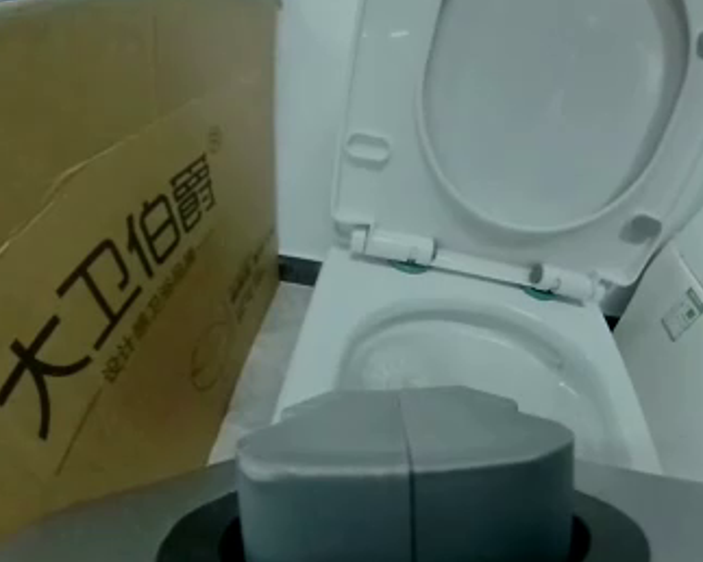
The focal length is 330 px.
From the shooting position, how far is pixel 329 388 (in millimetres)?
256

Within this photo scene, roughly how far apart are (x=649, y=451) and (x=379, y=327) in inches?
12.06

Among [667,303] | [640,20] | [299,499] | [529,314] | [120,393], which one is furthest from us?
[667,303]

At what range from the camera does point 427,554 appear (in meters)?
0.065

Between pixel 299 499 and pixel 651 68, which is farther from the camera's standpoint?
pixel 651 68

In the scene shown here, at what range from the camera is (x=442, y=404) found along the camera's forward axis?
11.2cm

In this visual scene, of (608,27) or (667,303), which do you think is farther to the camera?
(667,303)

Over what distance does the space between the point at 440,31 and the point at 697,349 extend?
0.675 m

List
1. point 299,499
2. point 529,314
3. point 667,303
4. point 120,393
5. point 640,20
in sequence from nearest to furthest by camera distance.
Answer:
point 299,499
point 640,20
point 120,393
point 529,314
point 667,303

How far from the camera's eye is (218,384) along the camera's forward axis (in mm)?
553

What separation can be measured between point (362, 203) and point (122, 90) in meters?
0.235

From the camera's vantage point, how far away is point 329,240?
0.763 metres

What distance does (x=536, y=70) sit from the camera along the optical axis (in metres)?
0.223

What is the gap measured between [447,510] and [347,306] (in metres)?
0.259

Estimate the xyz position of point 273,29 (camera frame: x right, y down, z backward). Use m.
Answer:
(-0.138, -0.404, -0.455)

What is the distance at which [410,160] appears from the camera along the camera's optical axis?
11.05 inches

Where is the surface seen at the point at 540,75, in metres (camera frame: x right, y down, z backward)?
(0.158, -0.179, -0.224)

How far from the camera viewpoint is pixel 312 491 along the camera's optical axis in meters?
0.067

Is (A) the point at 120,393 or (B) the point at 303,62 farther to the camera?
(B) the point at 303,62

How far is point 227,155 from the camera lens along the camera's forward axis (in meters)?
0.441

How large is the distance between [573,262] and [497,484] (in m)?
0.335

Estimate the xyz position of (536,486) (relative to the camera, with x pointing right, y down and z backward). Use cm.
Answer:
(4.3, 5.0, -6.3)

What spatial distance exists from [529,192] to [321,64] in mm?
422
